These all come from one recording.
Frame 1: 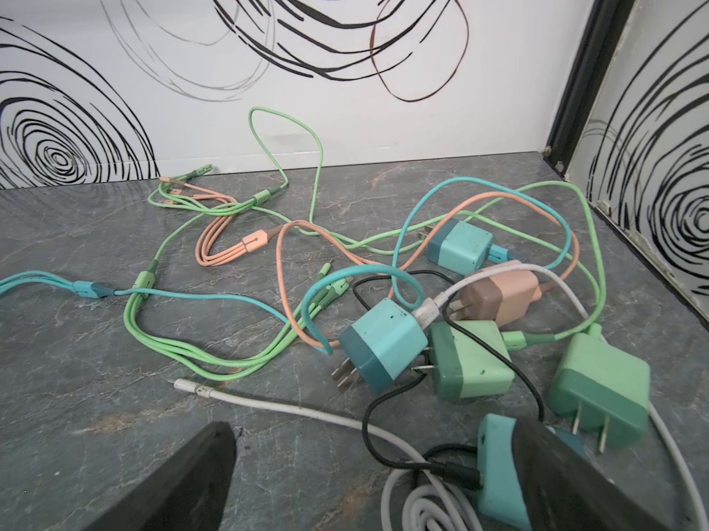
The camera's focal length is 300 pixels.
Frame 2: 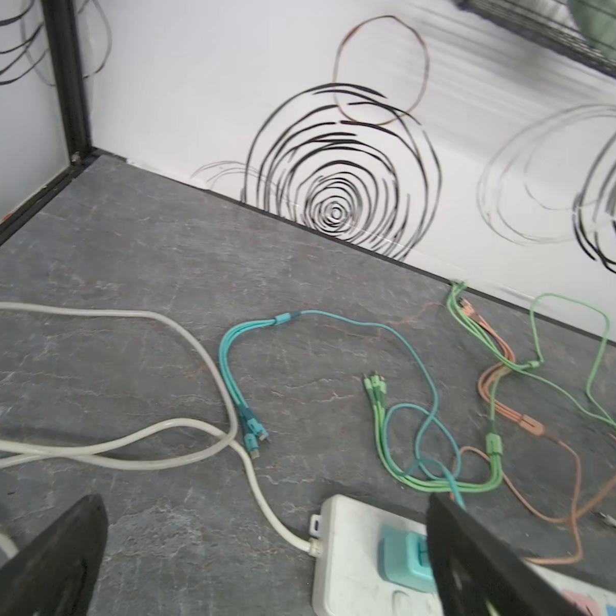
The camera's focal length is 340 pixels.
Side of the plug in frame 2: right.
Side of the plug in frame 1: right.
